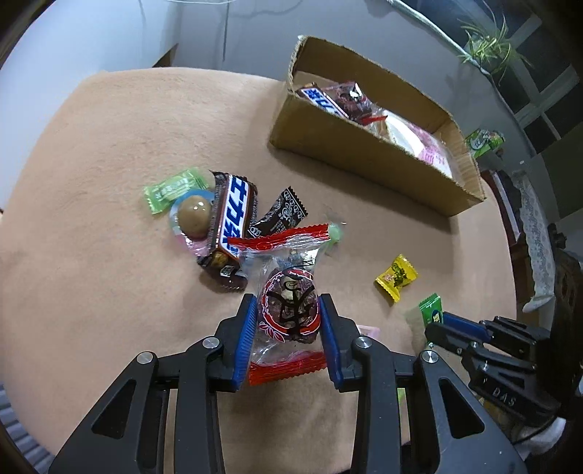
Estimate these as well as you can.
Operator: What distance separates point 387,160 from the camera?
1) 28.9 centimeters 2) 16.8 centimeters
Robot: 2
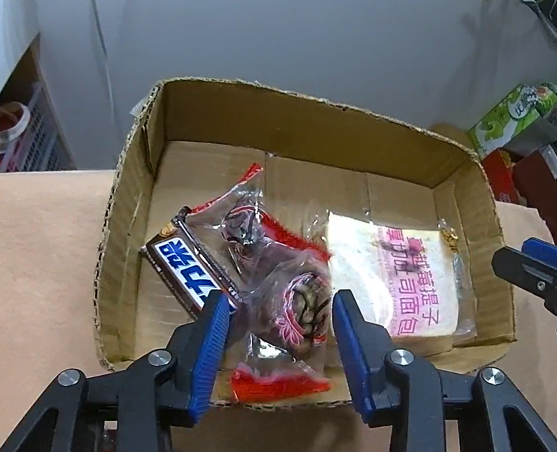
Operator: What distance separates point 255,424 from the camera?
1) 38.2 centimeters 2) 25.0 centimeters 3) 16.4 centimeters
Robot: 3
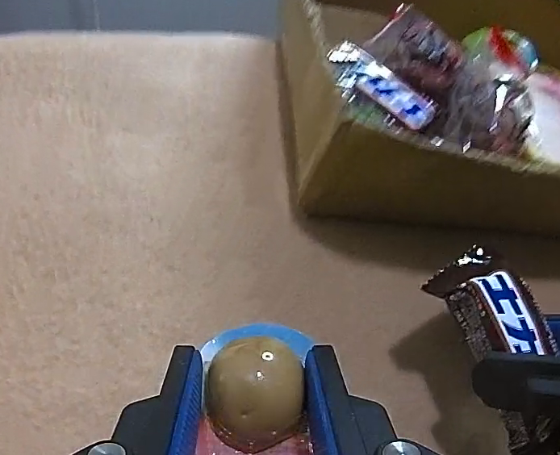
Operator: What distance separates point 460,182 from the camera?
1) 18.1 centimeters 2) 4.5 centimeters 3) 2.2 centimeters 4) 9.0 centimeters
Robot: 1
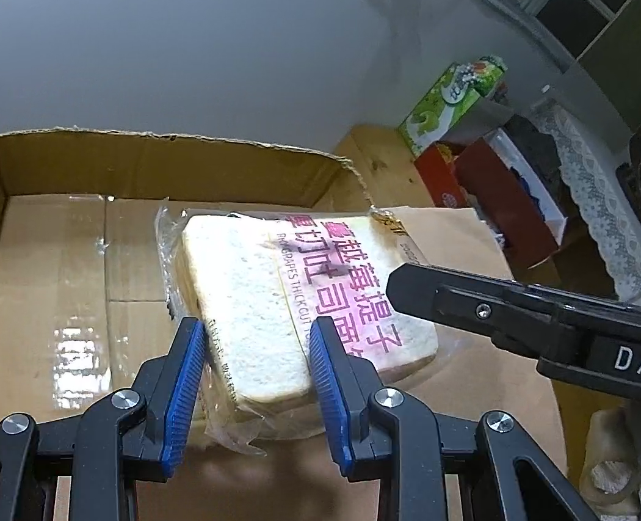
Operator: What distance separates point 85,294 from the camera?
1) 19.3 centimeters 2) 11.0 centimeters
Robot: 1
